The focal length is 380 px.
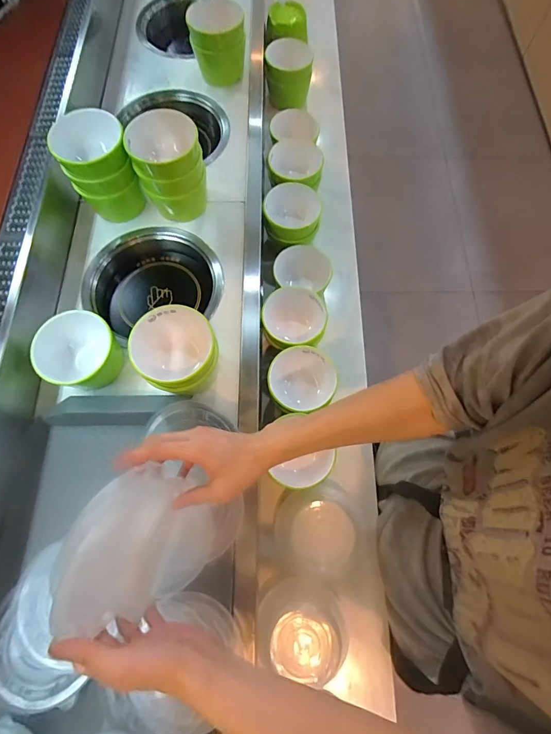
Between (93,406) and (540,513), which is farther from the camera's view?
(93,406)

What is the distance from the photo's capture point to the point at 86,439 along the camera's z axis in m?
0.554

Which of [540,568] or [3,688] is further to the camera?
[3,688]

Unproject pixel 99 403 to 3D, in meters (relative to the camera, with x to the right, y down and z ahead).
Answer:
(-0.251, 0.052, 0.544)

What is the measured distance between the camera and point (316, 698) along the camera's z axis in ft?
1.063

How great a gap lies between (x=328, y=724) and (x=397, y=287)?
1.498m

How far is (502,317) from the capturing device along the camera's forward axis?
0.362 m

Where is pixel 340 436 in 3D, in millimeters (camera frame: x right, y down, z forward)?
(72, 76, 415)

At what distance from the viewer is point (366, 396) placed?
0.406m

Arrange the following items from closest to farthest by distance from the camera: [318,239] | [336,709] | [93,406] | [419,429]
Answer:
[336,709]
[419,429]
[93,406]
[318,239]

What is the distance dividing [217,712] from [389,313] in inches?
57.73

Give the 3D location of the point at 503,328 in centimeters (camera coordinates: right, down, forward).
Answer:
(21.7, -3.7, 35.5)

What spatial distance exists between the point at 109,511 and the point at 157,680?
0.150 m

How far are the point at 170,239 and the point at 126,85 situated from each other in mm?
468

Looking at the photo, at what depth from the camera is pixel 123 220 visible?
677mm

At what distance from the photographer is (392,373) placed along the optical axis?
61.68 inches

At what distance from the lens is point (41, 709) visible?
43.3cm

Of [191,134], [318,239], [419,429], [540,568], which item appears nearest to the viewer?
[540,568]

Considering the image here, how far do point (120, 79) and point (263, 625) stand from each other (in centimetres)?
109.9

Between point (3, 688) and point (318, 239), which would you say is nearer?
point (3, 688)

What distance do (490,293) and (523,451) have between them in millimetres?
1485

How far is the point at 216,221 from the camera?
0.686 m

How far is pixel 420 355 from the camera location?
157.4 cm
